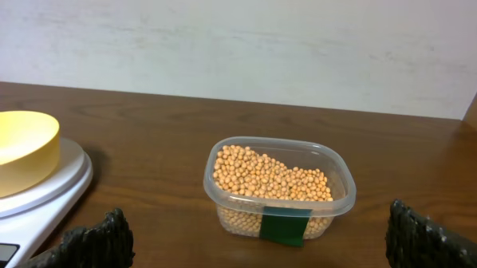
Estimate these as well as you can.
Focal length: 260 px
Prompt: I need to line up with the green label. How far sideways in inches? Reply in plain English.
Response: 1.2 inches right, roughly.

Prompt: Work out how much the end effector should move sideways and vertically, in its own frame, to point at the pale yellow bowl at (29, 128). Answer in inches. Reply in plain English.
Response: Go 10.7 inches left and 1.6 inches down.

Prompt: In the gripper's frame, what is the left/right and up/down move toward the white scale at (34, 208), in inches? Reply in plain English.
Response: It's 9.0 inches left and 4.1 inches down.

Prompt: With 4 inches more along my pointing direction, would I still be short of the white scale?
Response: yes

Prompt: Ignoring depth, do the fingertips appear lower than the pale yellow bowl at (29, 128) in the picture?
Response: Yes.

